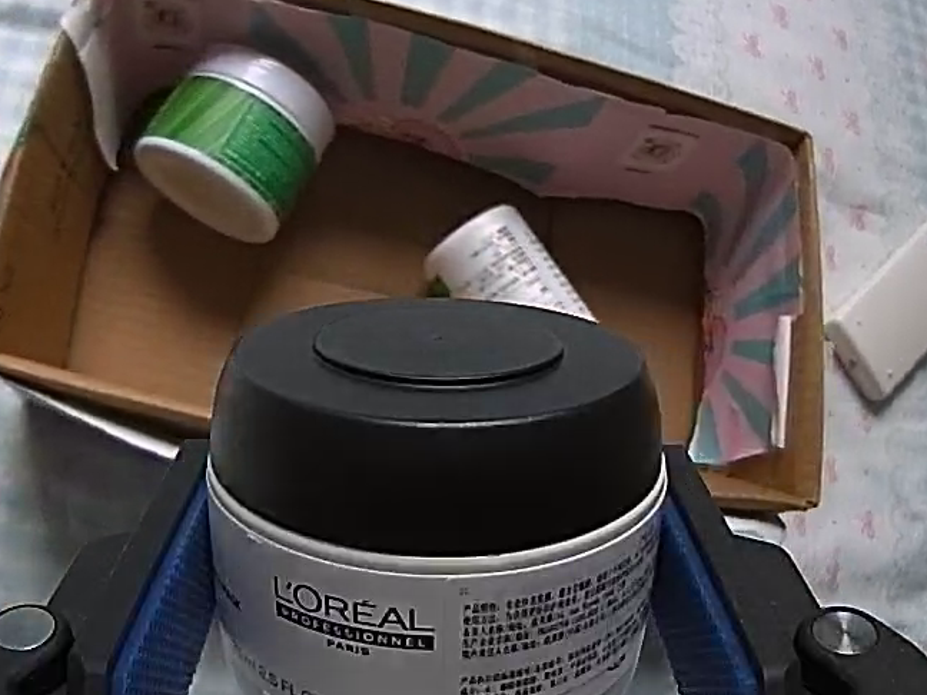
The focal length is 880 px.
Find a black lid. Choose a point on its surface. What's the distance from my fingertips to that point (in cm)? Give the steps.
Where the fingertips would meet: pixel (431, 536), depth ≈ 13.1 cm
Black lid: pixel (384, 425), depth ≈ 8.9 cm
Forward = object depth − fingertip depth = 8.9 − 13.1 = -4.2 cm
Right of the fingertips ≈ -0.5 cm
Down from the fingertips ≈ -2.3 cm
Total distance = √(forward² + right² + down²) = √((-4.2)² + (-0.5)² + (-2.3)²) = 4.8 cm
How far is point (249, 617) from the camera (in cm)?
9.8
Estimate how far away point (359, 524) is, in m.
0.090
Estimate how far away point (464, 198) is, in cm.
37.9
